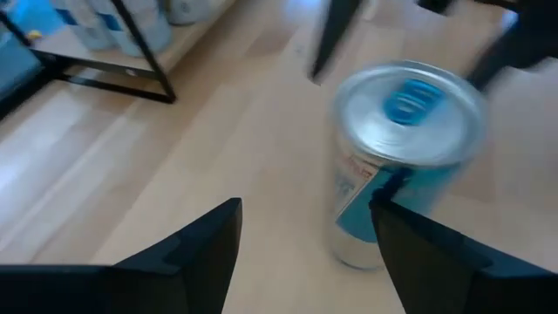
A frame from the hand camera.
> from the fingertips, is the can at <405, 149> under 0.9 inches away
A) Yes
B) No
B
